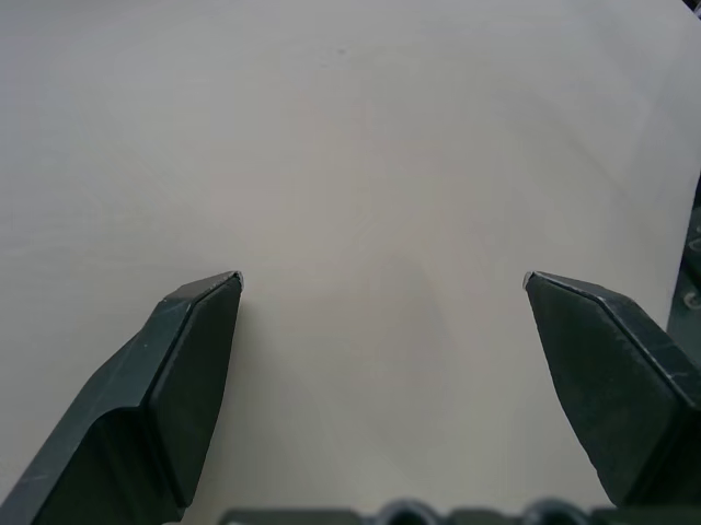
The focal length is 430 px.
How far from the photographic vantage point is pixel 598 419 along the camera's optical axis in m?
0.073

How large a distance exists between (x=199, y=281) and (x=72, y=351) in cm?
2.8

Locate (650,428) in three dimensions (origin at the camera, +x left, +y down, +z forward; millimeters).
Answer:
(-43, 24, 62)

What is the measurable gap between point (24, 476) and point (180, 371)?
2.2cm

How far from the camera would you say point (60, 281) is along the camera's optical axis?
0.089m

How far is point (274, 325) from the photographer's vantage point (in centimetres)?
10.4

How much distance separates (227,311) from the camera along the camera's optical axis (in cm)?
9.2

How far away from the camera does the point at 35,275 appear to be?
8.8cm

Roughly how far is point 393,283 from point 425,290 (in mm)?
10

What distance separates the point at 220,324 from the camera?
86mm

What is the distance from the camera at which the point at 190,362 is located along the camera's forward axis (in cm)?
7.0

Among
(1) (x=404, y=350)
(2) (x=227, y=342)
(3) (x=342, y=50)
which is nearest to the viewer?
(2) (x=227, y=342)

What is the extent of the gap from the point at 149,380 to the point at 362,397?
57 mm

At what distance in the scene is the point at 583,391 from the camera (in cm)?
7.8

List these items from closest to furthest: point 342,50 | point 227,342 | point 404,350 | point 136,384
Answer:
1. point 136,384
2. point 227,342
3. point 404,350
4. point 342,50

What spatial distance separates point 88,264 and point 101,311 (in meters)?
0.011

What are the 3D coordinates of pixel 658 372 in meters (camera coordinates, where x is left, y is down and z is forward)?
(-0.044, 0.016, 0.061)

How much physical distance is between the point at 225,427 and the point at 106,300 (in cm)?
3.7

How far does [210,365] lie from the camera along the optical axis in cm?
7.8

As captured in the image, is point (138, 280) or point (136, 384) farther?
point (138, 280)

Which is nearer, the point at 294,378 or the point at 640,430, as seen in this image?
the point at 640,430

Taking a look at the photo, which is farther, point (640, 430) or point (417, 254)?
point (417, 254)

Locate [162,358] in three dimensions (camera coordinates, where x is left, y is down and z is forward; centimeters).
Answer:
(2.8, 1.4, 6.4)
